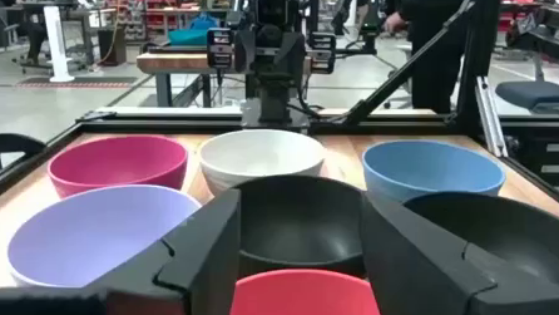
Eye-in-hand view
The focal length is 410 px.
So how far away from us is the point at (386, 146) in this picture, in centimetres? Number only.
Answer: 53.8
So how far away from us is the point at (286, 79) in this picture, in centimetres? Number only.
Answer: 72.4
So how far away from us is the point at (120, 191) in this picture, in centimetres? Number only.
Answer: 40.3
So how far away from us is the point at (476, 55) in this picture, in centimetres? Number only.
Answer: 72.0
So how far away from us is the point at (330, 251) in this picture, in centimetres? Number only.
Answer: 41.2
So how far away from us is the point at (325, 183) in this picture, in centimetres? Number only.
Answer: 43.0
